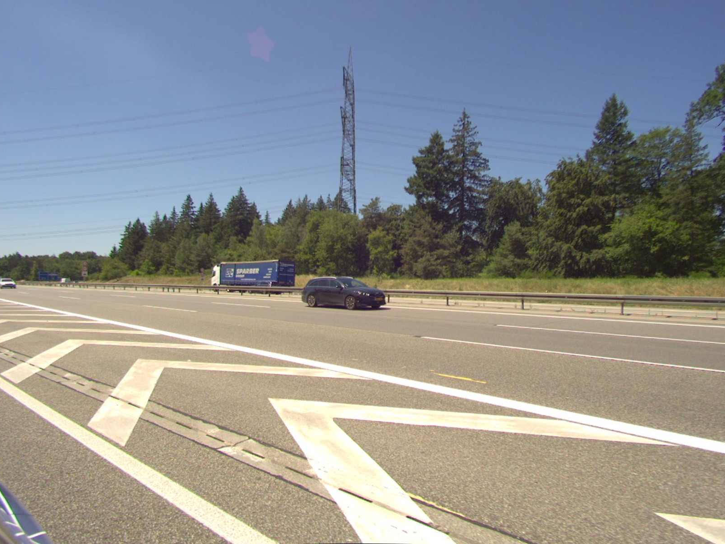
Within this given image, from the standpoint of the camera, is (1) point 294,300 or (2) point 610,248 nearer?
(1) point 294,300

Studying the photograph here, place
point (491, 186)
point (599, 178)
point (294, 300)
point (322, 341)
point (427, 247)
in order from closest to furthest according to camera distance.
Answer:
point (322, 341)
point (294, 300)
point (599, 178)
point (427, 247)
point (491, 186)

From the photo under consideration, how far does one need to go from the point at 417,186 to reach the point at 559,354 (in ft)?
240

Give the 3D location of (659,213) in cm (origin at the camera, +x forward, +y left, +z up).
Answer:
(5484, -3585, 681)

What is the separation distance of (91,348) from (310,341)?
501cm

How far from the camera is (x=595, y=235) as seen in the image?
190 ft

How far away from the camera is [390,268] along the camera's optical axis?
77164mm

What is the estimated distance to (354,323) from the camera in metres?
16.0

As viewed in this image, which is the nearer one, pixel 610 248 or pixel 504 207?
pixel 610 248

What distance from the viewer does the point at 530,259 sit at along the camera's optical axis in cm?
6462

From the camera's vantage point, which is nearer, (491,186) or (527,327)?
(527,327)

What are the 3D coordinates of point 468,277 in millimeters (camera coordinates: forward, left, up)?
(71661, -16768, -793)

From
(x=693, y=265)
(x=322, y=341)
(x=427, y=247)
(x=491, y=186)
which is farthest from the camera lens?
(x=491, y=186)

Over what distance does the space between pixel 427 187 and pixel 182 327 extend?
6629 centimetres

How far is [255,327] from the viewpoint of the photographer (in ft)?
48.2

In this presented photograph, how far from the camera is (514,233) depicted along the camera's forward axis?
2574 inches

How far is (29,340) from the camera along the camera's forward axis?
12.2m

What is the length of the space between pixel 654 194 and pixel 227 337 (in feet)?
232

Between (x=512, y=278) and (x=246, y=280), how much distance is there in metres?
37.1

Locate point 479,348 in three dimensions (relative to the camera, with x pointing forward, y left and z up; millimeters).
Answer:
(9580, -2476, -1578)

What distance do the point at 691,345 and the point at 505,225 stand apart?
239ft

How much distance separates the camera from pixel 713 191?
51364 mm

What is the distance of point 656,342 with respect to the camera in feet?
33.5
